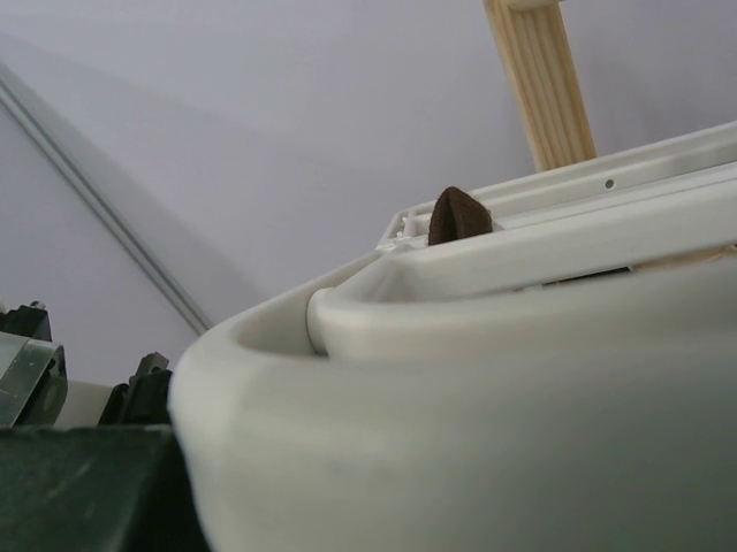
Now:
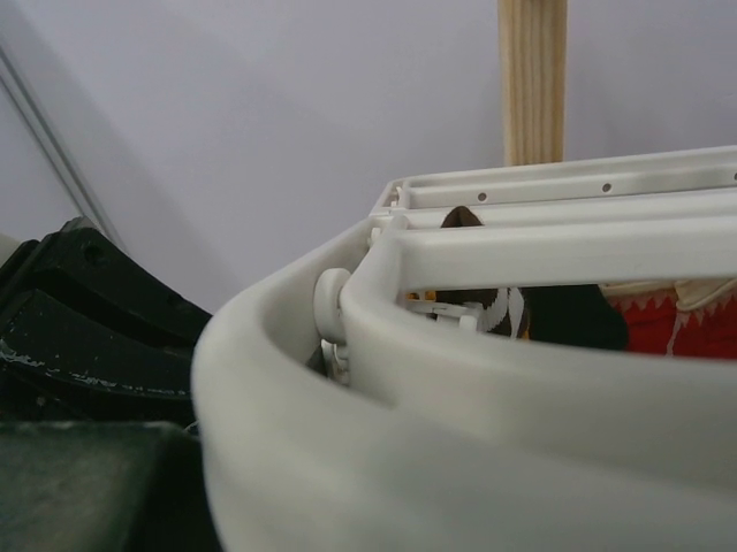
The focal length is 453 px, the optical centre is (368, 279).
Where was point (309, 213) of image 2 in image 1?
[364, 252]
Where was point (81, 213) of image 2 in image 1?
[168, 293]
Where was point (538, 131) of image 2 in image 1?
[561, 132]
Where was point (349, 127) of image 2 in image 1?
[383, 165]
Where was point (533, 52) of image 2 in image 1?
[536, 60]
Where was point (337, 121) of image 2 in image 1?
[372, 163]
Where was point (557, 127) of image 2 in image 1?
[581, 122]
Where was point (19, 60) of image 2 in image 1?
[99, 177]
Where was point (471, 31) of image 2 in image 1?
[477, 51]
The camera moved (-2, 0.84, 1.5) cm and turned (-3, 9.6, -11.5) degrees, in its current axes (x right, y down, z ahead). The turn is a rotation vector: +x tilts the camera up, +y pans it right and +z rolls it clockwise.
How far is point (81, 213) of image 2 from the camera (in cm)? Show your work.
Same point in image 1: (168, 293)
Lens distortion: small
Without the rotation = (168, 293) rotated by (3, -9.6, 11.5) degrees = (73, 217)
Shift in x = 73 - 81 = -8 px, too small to triangulate
Estimated depth: about 81.7 cm
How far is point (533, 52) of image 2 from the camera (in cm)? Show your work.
Same point in image 1: (536, 60)
Lens distortion: small
Without the rotation = (536, 60) rotated by (3, -9.6, 11.5) degrees = (498, 73)
Shift in x = 498 - 533 = -35 px
Pixels from centre = 498 - 368 = 130 px
Depth = (focal length * move right - pixels from centre * move ahead) / shift = (453 * (-2) - 130 * 1.5) / (-35) = (-906 - 195) / (-35) = -1101 / (-35) = 31.5 cm
